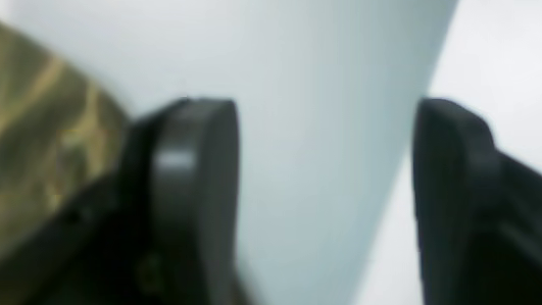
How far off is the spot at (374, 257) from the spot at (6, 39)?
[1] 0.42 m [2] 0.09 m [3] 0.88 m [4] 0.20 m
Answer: [4]
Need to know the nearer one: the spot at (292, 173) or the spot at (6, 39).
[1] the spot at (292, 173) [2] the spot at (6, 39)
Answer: [1]
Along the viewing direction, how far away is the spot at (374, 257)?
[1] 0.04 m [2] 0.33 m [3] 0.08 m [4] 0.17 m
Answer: [4]
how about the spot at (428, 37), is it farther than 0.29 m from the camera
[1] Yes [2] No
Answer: [2]
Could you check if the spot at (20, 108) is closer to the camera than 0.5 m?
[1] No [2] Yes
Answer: [2]
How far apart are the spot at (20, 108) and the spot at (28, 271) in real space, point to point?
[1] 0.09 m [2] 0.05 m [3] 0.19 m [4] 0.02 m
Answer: [3]
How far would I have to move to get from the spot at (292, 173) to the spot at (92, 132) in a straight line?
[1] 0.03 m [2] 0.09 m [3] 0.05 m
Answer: [2]
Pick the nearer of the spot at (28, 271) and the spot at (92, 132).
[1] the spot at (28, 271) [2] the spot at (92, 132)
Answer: [1]
